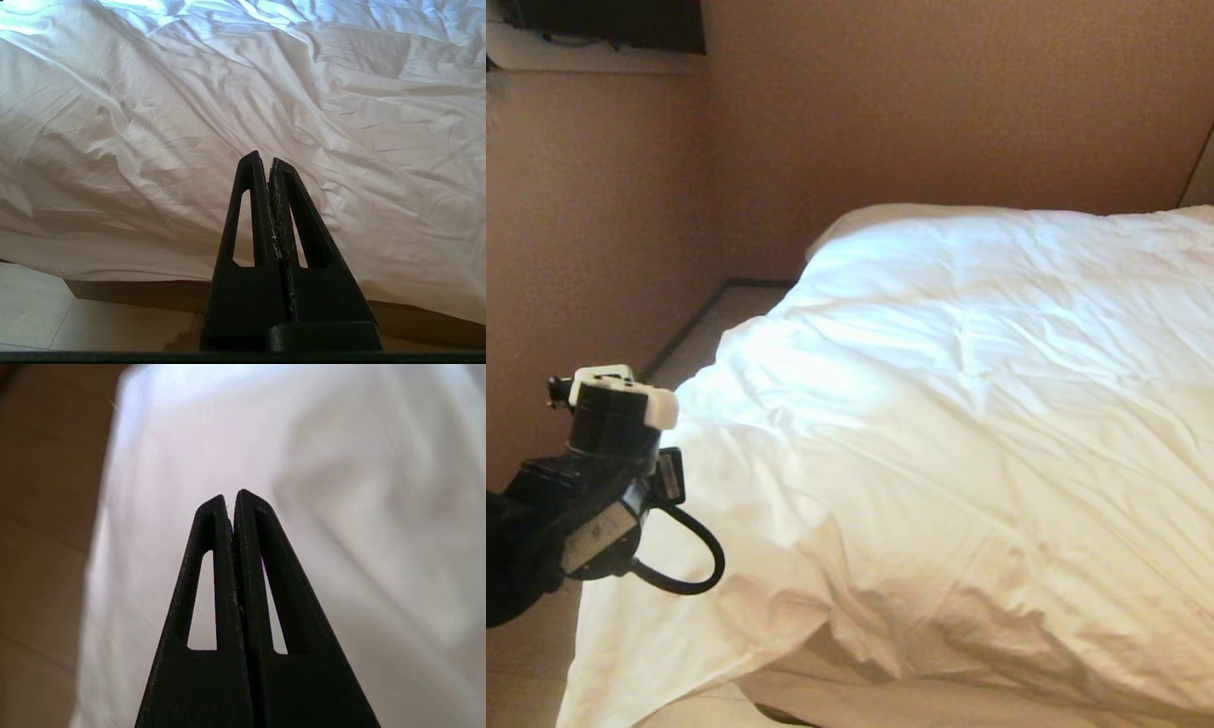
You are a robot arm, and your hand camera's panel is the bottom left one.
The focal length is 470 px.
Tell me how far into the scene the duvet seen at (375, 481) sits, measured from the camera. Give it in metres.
0.236 m

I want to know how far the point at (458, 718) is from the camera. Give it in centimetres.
21.1 cm

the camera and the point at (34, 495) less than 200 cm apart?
Yes

